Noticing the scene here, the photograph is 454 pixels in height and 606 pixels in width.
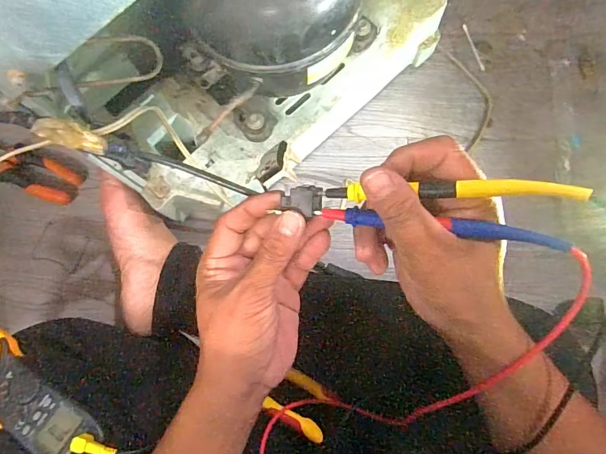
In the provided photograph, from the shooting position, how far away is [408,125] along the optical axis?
565 millimetres

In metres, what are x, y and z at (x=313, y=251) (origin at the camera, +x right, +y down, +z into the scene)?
(0.007, 0.018, 0.316)

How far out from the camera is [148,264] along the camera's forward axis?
0.469 metres

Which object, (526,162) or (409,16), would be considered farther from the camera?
(526,162)

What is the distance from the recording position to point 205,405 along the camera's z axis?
27.3 cm

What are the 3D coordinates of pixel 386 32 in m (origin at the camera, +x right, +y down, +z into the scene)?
(0.096, -0.228, 0.503)

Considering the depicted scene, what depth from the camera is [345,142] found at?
575mm

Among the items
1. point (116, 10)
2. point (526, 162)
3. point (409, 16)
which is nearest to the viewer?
point (116, 10)

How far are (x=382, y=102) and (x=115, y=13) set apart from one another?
0.386 metres

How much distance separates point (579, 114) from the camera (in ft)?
1.840

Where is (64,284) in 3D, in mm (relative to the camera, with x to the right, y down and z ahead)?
(-318, 76, 535)

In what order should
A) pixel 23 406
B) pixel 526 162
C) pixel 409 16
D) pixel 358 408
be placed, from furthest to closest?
pixel 526 162 > pixel 409 16 > pixel 358 408 > pixel 23 406

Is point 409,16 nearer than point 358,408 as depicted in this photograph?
No

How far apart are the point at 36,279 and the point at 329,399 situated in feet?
1.352

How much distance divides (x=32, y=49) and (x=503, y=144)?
529 millimetres

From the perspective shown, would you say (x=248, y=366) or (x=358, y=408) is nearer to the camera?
(x=248, y=366)

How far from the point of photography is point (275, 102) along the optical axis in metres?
0.503

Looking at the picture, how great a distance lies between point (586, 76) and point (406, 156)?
461mm

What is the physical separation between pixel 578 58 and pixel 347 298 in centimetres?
44.6

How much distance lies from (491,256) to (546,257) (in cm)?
33.6

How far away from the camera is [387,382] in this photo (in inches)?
16.57

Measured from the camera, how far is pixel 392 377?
1.378ft

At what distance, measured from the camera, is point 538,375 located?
0.918 ft
